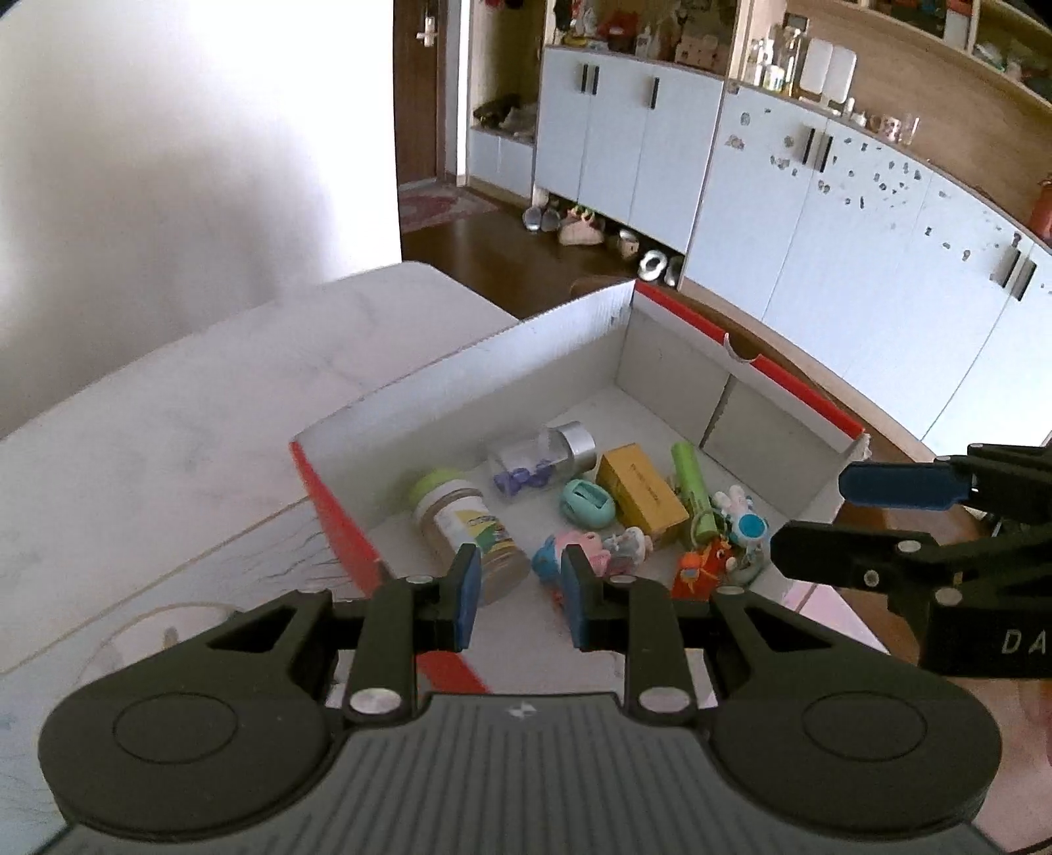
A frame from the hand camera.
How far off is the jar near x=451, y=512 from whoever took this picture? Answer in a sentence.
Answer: The jar near x=451, y=512 lies at roughly 28.3 centimeters from the camera.
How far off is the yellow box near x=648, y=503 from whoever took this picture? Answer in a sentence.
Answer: The yellow box near x=648, y=503 lies at roughly 31.2 centimeters from the camera.
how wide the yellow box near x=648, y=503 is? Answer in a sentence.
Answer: The width across the yellow box near x=648, y=503 works out to 3.8 centimeters.
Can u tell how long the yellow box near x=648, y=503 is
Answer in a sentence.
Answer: Based on the photo, the length of the yellow box near x=648, y=503 is estimated at 7.4 centimeters.
